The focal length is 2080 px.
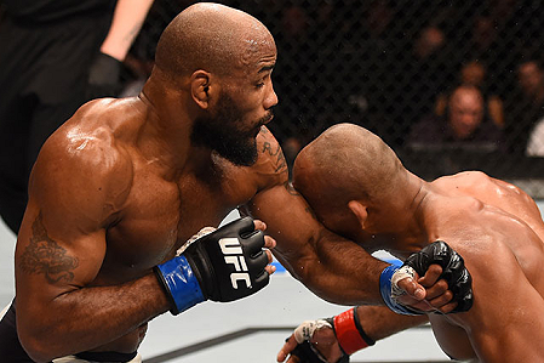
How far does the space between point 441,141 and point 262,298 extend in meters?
3.13

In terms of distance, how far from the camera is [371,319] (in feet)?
15.0

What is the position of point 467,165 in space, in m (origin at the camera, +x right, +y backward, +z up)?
(1.01, -10.77, 0.08)

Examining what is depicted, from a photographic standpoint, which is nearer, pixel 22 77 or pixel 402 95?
pixel 22 77

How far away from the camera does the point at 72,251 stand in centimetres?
338

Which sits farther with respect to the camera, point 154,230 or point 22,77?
point 22,77

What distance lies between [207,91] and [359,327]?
1.17 metres

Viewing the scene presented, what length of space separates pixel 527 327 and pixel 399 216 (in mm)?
670

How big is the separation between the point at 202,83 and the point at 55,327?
481 mm

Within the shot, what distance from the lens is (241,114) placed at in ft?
11.7

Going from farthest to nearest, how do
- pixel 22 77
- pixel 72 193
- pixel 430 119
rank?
pixel 430 119
pixel 22 77
pixel 72 193

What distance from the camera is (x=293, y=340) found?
4608 millimetres

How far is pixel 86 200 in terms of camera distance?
3.39 metres

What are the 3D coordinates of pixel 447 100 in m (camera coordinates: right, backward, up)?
(0.91, -10.82, 0.42)

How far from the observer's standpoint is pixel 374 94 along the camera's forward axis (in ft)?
36.2

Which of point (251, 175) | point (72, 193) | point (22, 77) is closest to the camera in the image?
point (72, 193)

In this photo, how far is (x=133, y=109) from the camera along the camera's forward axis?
12.0 feet

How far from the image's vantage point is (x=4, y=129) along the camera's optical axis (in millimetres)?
6760

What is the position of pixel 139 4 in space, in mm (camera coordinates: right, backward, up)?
(-402, -6357, 539)

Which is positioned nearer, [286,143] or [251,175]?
[251,175]

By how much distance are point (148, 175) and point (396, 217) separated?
2.41ft

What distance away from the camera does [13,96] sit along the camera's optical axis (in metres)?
6.77

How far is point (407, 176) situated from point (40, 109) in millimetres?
2770
